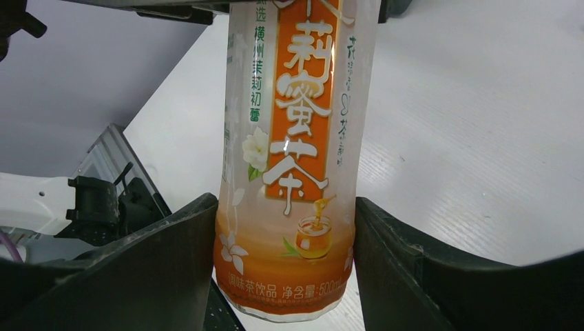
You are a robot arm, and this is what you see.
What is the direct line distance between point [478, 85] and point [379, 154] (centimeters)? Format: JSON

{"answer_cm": 14.2}

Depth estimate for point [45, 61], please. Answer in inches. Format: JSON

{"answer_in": 21.3}

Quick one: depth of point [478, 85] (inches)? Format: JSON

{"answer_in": 14.0}

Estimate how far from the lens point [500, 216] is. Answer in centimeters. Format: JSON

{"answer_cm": 30.6}

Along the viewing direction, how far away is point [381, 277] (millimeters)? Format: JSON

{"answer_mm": 95}

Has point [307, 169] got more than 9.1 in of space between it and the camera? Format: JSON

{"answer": false}

